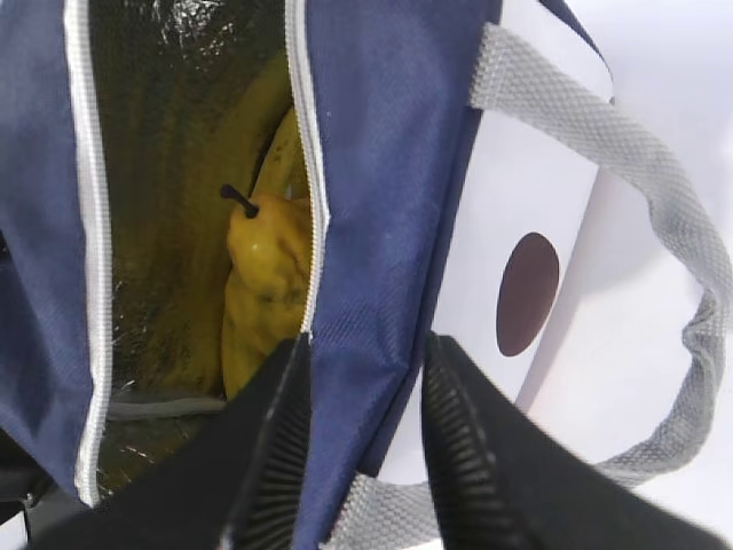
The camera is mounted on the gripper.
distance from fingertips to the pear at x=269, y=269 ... 10cm
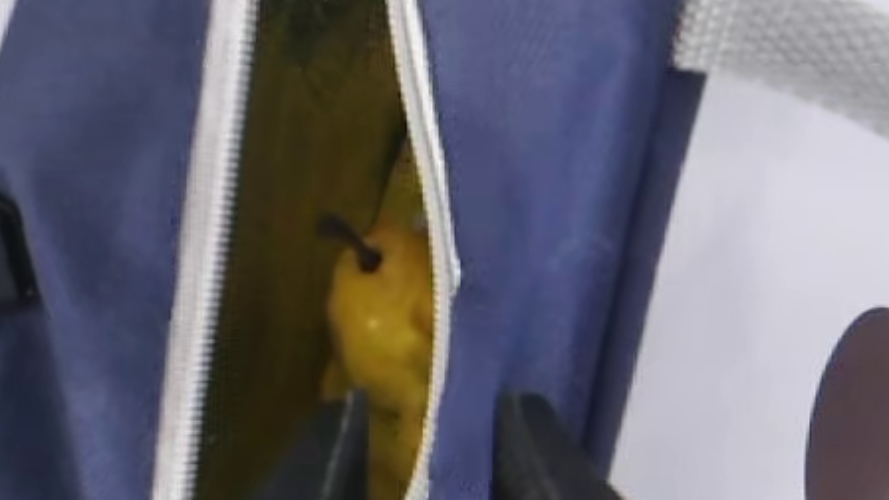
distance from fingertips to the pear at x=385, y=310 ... 9cm
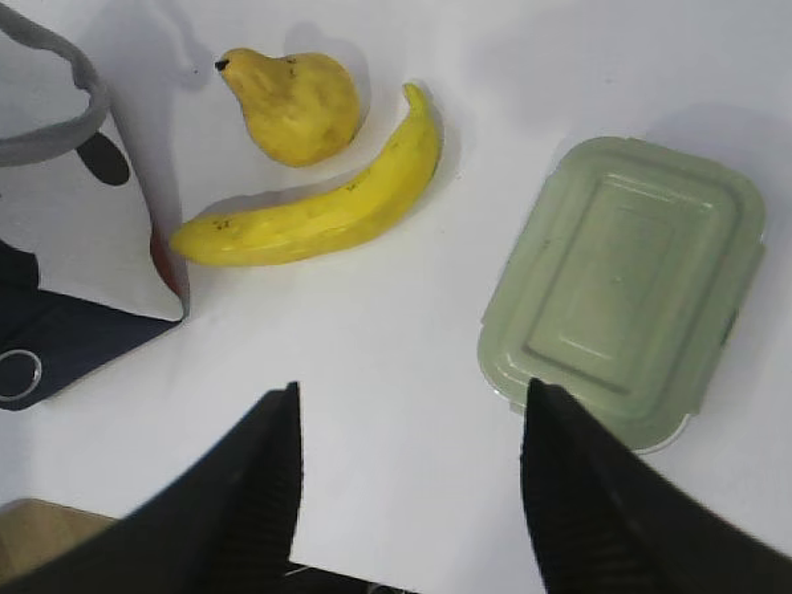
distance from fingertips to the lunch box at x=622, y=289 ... 22cm
